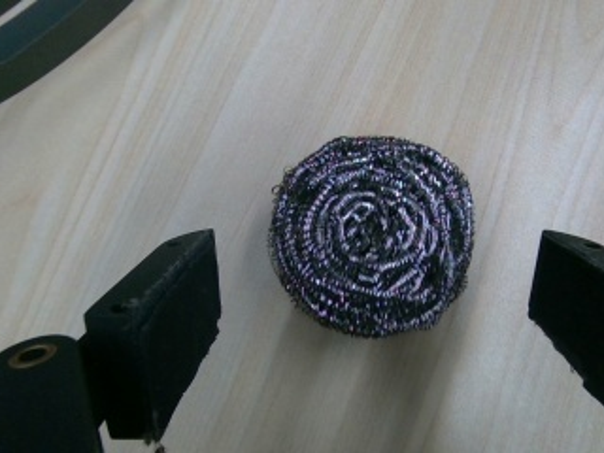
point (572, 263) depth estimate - 80 millimeters
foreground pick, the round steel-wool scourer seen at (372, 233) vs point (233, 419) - The round steel-wool scourer seen at (372, 233)
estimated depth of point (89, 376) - 69 millimeters
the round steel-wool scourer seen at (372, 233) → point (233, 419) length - 82 millimeters
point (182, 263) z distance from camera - 84 millimeters
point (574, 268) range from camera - 79 millimeters
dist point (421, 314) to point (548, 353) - 62 millimeters
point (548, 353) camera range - 130 millimeters
